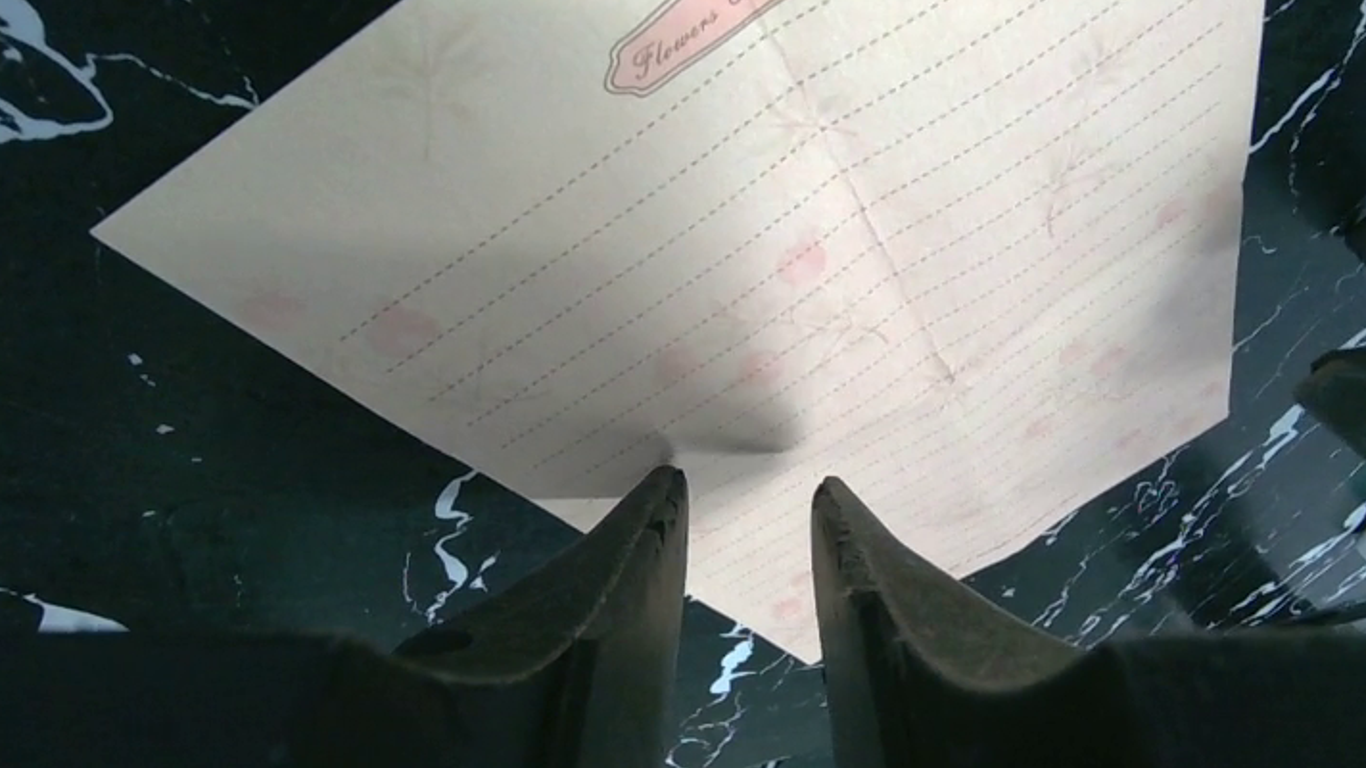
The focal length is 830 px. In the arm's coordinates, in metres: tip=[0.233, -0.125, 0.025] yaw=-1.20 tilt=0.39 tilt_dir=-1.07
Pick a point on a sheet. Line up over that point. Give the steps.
Sheet: at (747, 196)
Spot straight below the gripper: (726, 446)
Error right in the image ~ 0.004 m
Error up in the image ~ 0.055 m
Image right, in the arm's axes = (cos(yaw), sin(yaw)) = (cos(-1.20), sin(-1.20)) = (0.362, -0.932)
Image up, in the arm's axes = (-sin(yaw), cos(yaw)) = (0.932, 0.362)
Move = error right * image right + error up * image up = 0.004 * (0.362, -0.932) + 0.055 * (0.932, 0.362) = (0.053, 0.016) m
New position = tip + move = (0.233, -0.125) + (0.053, 0.016) = (0.286, -0.109) m
Length of the move = sqrt(0.053**2 + 0.016**2) = 0.055 m
Lined up before moving (within 0.02 m)? 0.055 >= 0.02, so no
